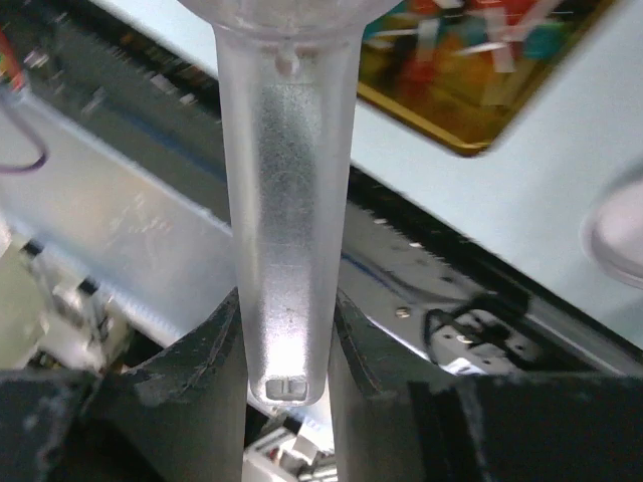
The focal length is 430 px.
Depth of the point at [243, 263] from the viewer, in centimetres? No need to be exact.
10 centimetres.

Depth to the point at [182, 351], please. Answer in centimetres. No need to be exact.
9 centimetres.

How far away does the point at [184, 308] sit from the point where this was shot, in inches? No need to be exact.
24 inches.

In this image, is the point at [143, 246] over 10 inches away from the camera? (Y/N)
Y.

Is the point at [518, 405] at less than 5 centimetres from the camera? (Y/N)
Y.

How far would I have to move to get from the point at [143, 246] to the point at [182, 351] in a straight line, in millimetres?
496 millimetres.

